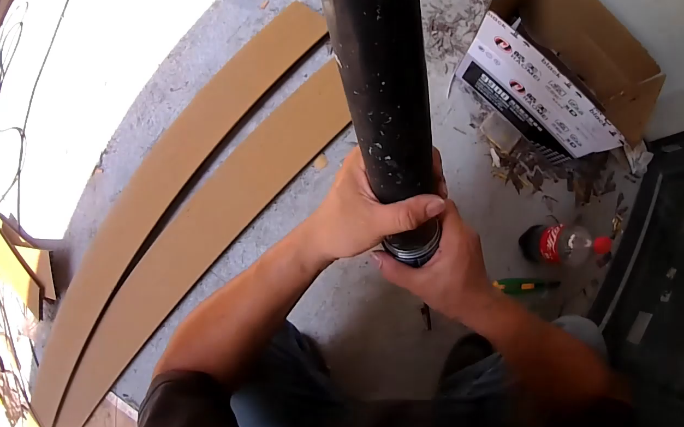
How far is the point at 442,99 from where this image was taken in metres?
0.776

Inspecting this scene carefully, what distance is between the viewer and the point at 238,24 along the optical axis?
809 mm

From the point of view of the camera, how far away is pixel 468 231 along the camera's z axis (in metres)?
0.324

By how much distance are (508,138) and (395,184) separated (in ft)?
2.148

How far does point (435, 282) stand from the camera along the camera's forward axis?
1.046 feet

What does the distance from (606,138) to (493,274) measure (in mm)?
419

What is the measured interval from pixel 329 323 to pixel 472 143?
1.800 feet

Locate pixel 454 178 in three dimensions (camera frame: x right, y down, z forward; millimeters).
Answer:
(266, -81, 765)

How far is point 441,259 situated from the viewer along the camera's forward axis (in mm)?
315

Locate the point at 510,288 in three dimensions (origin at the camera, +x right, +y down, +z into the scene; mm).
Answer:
(405, 192, 740)

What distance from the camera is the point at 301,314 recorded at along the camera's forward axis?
77.7cm

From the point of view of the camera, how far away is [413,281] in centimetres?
32.1

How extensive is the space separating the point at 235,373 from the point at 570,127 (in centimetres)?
71.1

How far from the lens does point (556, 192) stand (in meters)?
0.747

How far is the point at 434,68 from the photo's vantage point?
0.777 metres

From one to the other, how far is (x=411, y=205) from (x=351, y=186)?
52 millimetres

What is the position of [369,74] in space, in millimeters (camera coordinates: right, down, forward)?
(14, -74, 168)
